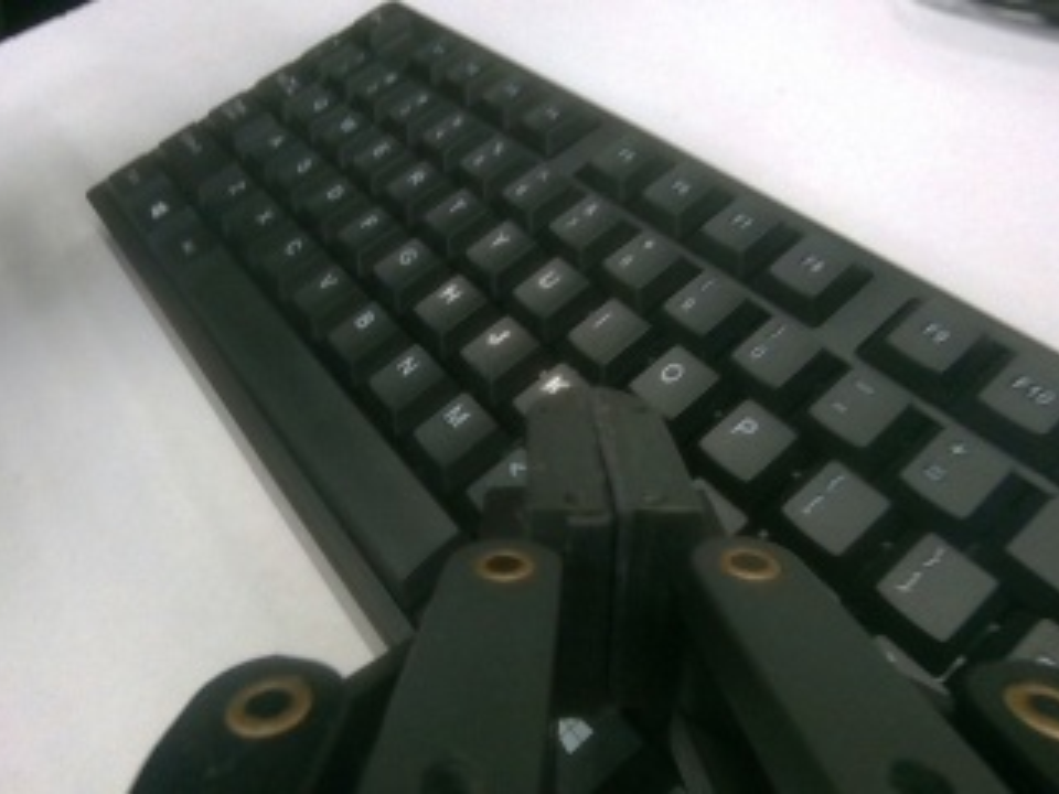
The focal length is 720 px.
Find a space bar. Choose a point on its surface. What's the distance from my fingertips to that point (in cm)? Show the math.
Where the fingertips would meet: at (578, 452), depth ~ 11.2 cm
Space bar: at (402, 530), depth ~ 13.5 cm
Ahead = object depth - fingertip depth = 13.5 - 11.2 = 2.3 cm
Right of the fingertips ~ -3.1 cm
Down from the fingertips ~ 1.6 cm
Straight-line distance = sqrt(ahead**2 + right**2 + down**2) = sqrt(2.3**2 + (-3.1)**2 + 1.6**2) = 4.2 cm
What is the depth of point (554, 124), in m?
0.189
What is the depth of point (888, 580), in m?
0.112
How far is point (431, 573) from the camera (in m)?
0.132
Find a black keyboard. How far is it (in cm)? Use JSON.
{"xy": [428, 249], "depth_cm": 17.3}
